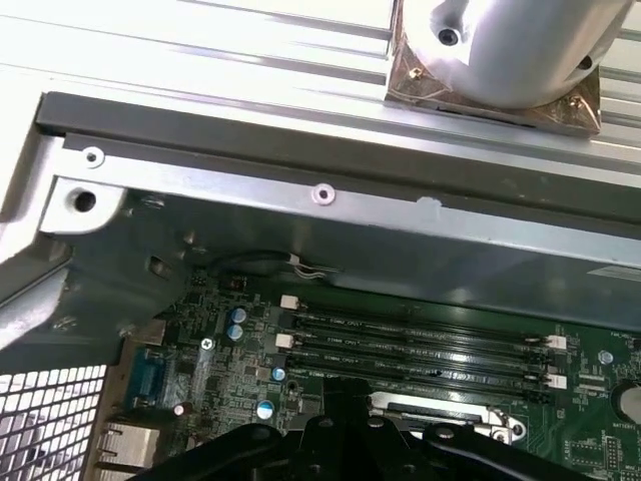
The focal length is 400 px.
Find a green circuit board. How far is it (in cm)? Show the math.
Location: (577, 430)
Edges: (164, 361), (617, 388)
Size in the image = √((617 − 164)² + (388 − 361)²) = 454 px
Physical size ≈ 25.7 cm
Depth = focal length × physical size / size in the image = 400 × 25.7 / 454 = 22.6 cm
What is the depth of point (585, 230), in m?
0.087
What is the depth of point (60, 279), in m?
0.093
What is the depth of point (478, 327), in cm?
22.9
